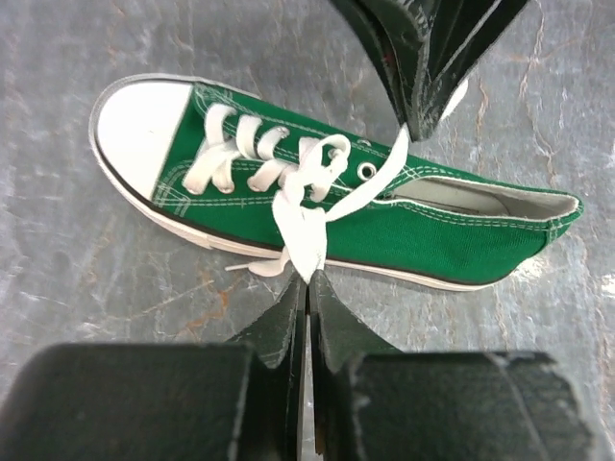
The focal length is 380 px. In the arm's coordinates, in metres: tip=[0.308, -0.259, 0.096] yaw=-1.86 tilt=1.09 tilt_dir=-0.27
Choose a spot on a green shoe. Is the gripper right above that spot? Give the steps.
Green shoe: pixel (387, 211)
Going straight down, the gripper lands at: (316, 290)
Gap right in the picture ≈ 0.039 m
Gap up in the picture ≈ 0.039 m
Picture right, in the arm's axes = (cos(yaw), sin(yaw)) = (cos(-1.86), sin(-1.86)) = (-0.285, -0.958)
Picture up, in the arm's axes = (-sin(yaw), cos(yaw)) = (0.958, -0.285)
Move = gap right × picture right + gap up × picture up = 0.039 × (-0.285, -0.958) + 0.039 × (0.958, -0.285) = (0.026, -0.048) m
Goal = tip + move = (0.308, -0.259) + (0.026, -0.048) = (0.334, -0.307) m
Length of the move = √(0.026² + (-0.048)²) = 0.055 m
Lined up (within 0.02 m)? 0.055 ≥ 0.02, so no
